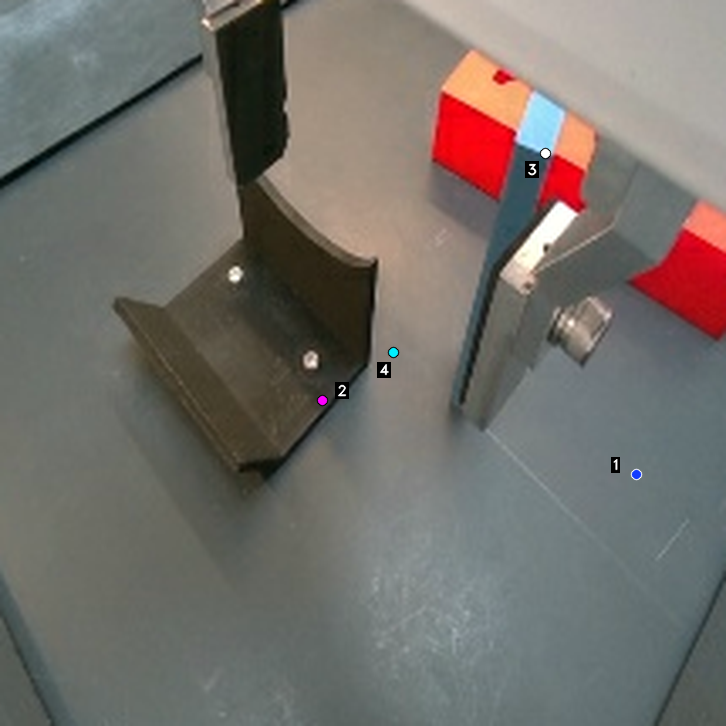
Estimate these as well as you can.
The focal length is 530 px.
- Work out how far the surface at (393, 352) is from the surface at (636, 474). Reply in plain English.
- Best guess: 15.6 cm.
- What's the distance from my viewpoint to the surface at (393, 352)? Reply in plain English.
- Around 35.1 cm.
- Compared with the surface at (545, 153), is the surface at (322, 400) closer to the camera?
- No.
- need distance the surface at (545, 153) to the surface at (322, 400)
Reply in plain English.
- Straight line: 16.9 cm.
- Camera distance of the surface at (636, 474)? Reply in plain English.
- About 32.3 cm from the camera.
